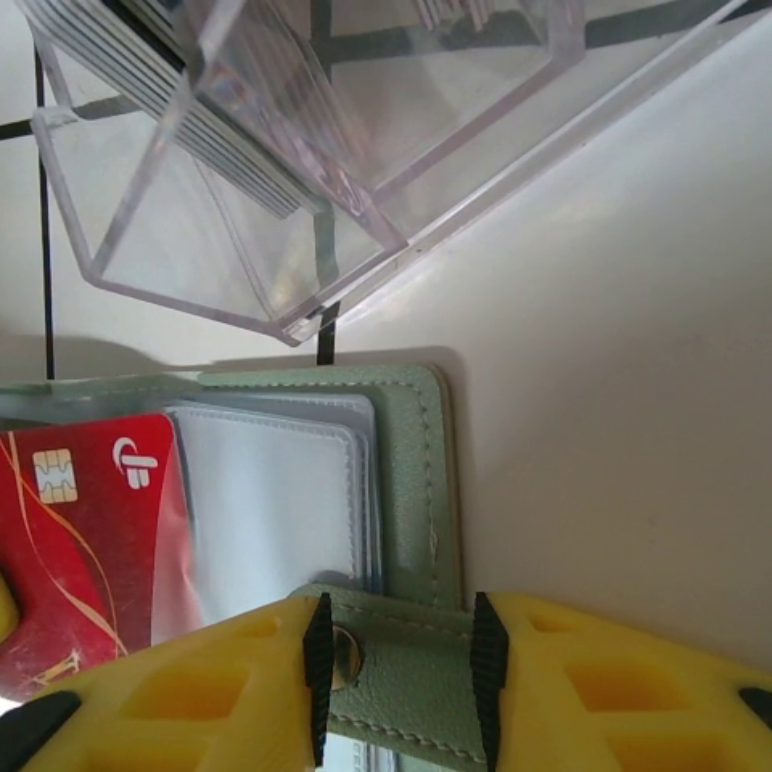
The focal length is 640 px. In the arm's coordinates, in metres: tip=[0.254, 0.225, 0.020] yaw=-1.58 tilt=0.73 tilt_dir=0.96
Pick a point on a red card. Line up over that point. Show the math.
Red card: pixel (76, 510)
Going straight down, the gripper lands at: (427, 614)
Error right in the picture ~ -0.075 m
Error up in the picture ~ 0.009 m
Picture right, in the arm's axes = (cos(yaw), sin(yaw)) = (cos(-1.58), sin(-1.58)) = (-0.009, -1.000)
Picture up, in the arm's axes = (-sin(yaw), cos(yaw)) = (1.000, -0.009)
Move = error right * picture right + error up * picture up = -0.075 * (-0.009, -1.000) + 0.009 * (1.000, -0.009) = (0.010, 0.075) m
New position = tip + move = (0.254, 0.225) + (0.010, 0.075) = (0.264, 0.300) m
Length of the move = sqrt(0.010**2 + 0.075**2) = 0.076 m
Lined up before the move (within 0.02 m)? 0.076 >= 0.02, so no
